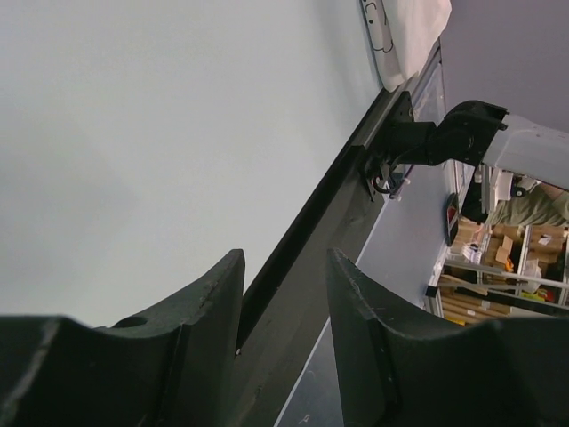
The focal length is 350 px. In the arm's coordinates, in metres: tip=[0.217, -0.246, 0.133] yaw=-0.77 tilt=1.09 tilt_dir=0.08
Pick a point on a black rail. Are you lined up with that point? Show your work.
Black rail: at (311, 222)
Where the gripper would land if it went straight down: (132, 225)
Error right in the picture ≈ 0.218 m
Error up in the picture ≈ -0.030 m
Picture right, in the arm's axes = (cos(yaw), sin(yaw)) = (cos(-0.77), sin(-0.77)) = (0.718, -0.696)
Picture up, in the arm's axes = (-sin(yaw), cos(yaw)) = (0.696, 0.718)
Move = error right * picture right + error up * picture up = 0.218 * (0.718, -0.696) + (-0.030) * (0.696, 0.718) = (0.136, -0.173) m
New position = tip + move = (0.217, -0.246) + (0.136, -0.173) = (0.353, -0.419) m
Length of the move = sqrt(0.136^2 + (-0.173)^2) = 0.220 m
Lined up (within 0.02 m)? 0.220 >= 0.02, so no
